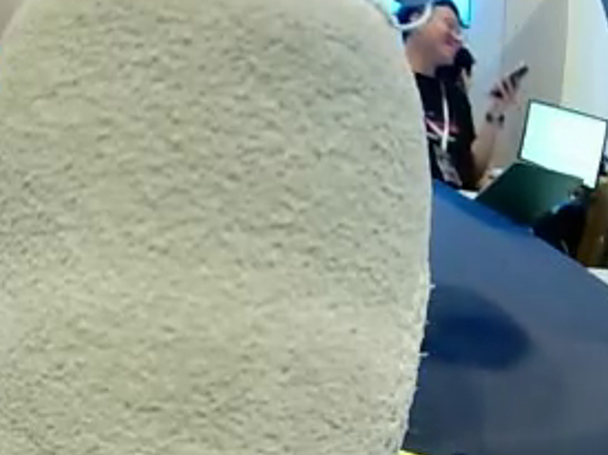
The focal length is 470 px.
Would you say the spot at pixel (71,405) sits under 2.3 cm away from the camera? (yes/no)
No.

how far the spot at pixel (558,323) from the spot at pixel (85,286)
No need to be exact.
The spot at pixel (558,323) and the spot at pixel (85,286) sit about 31 cm from each other.

Say the depth of the spot at pixel (213,358). No need to be exact.
The camera is separated from the spot at pixel (213,358) by 5 cm.

